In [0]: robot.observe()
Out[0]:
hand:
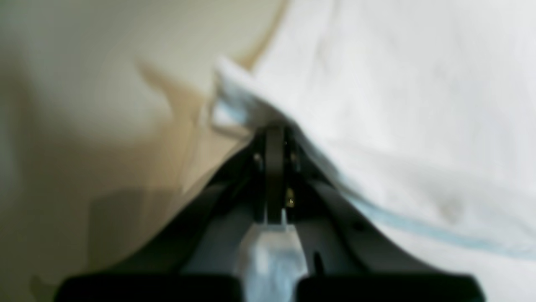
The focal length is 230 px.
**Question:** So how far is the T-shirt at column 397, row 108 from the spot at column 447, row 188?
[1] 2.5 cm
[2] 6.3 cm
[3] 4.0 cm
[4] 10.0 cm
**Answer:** 2

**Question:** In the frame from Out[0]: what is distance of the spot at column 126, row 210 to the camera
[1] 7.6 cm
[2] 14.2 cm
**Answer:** 2

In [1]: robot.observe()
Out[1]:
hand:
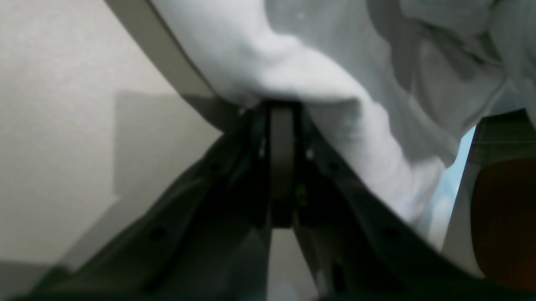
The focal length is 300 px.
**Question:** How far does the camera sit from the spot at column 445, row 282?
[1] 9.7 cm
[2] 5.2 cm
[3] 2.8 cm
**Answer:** 2

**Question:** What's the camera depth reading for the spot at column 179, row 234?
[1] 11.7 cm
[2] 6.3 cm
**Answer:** 2

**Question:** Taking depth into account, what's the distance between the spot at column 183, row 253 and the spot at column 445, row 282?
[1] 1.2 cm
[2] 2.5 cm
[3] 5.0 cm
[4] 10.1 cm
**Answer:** 3

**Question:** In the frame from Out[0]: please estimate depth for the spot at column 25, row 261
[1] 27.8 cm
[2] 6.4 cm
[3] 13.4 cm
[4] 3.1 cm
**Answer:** 3

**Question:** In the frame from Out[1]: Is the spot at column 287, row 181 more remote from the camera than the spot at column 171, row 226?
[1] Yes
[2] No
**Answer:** 1

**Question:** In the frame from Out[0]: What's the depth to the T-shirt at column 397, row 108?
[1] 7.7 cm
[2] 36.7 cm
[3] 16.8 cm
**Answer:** 3

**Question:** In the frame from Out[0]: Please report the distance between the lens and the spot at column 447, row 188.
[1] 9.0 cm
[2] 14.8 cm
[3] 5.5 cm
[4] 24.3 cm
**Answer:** 2

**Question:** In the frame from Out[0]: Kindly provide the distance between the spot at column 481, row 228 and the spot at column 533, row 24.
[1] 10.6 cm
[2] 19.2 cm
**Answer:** 2

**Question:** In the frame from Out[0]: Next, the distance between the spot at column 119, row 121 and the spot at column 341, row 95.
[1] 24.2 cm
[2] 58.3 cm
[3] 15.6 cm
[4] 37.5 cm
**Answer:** 3

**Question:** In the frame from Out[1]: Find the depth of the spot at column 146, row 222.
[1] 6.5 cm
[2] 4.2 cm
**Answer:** 1

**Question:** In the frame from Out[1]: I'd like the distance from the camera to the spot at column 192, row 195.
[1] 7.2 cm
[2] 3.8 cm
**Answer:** 1

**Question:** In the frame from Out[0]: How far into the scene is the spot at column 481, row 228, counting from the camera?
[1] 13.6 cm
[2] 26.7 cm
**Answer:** 1

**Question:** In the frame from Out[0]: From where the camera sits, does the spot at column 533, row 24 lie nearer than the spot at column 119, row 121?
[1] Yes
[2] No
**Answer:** 2

